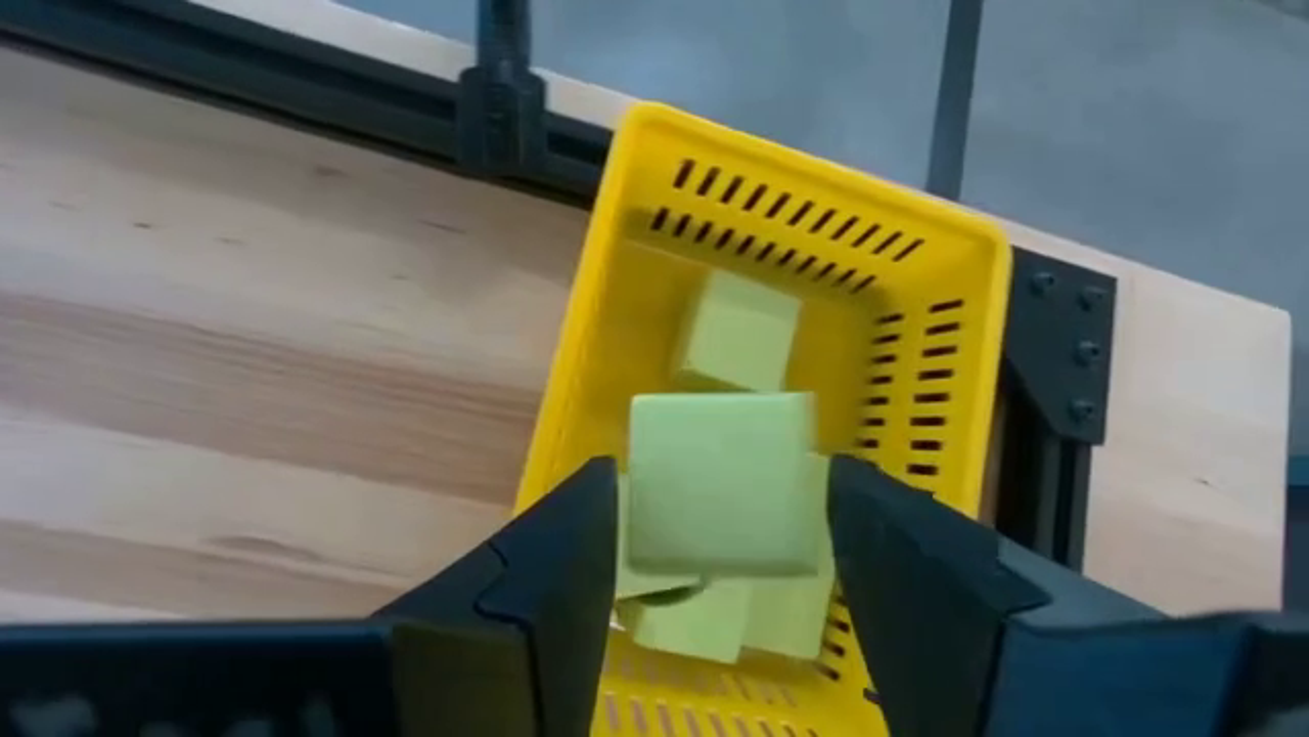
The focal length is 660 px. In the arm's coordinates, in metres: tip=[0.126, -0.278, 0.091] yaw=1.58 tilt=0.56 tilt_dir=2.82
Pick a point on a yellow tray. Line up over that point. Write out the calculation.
Yellow tray: at (931, 277)
Where the gripper would land: (636, 483)
Error right in the image ≈ 0.088 m
Error up in the image ≈ 0.063 m
Image right, in the arm's axes = (cos(yaw), sin(yaw)) = (cos(1.58), sin(1.58)) = (-0.009, 1.000)
Image up, in the arm's axes = (-sin(yaw), cos(yaw)) = (-1.000, -0.009)
Move = error right × image right + error up × image up = 0.088 × (-0.009, 1.000) + 0.063 × (-1.000, -0.009) = (-0.064, 0.087) m
Goal = tip + move = (0.126, -0.278) + (-0.064, 0.087) = (0.062, -0.191) m
Length of the move = √((-0.064)² + 0.087²) = 0.108 m
Lined up before moving (within 0.02 m)? 0.108 ≥ 0.02, so no
